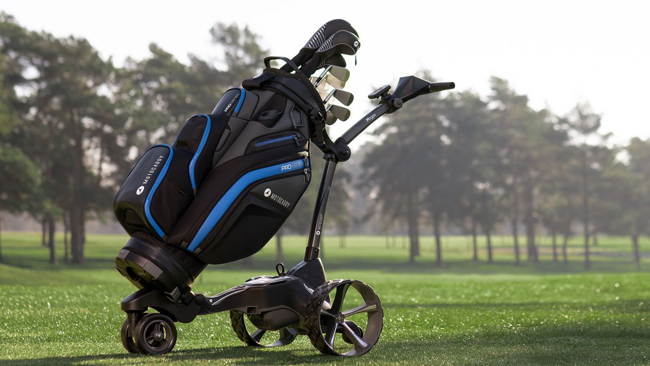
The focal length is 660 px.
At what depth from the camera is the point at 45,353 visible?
4.84 metres

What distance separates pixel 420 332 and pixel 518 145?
6069 cm

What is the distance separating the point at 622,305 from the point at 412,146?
50.2m

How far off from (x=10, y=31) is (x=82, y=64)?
471 cm

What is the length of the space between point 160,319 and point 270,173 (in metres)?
1.34

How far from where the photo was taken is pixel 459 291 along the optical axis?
16.2 m

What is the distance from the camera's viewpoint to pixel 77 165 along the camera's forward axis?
4569 centimetres

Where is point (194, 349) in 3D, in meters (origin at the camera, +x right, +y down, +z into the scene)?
(-1.05, 1.34, 5.32)

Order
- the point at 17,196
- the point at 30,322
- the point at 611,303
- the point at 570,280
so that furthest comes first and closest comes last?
the point at 17,196 → the point at 570,280 → the point at 611,303 → the point at 30,322

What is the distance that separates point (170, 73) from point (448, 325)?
52852 millimetres

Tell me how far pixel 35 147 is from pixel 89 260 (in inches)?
530

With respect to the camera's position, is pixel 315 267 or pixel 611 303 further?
pixel 611 303

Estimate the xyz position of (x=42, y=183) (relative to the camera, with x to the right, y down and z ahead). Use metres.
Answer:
(-17.83, 0.05, 41.69)

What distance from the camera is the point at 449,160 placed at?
61688 mm

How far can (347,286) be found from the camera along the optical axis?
5.19 m

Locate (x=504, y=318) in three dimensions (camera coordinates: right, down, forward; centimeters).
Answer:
(232, 176, 854)

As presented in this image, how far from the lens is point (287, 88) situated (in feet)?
17.0

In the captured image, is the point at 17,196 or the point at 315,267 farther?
the point at 17,196

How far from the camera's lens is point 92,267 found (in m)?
43.4

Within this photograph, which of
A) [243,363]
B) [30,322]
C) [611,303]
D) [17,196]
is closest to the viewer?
[243,363]

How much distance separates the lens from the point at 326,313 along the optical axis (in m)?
5.12

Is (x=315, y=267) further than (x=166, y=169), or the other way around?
(x=315, y=267)

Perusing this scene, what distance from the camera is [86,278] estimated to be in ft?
80.2
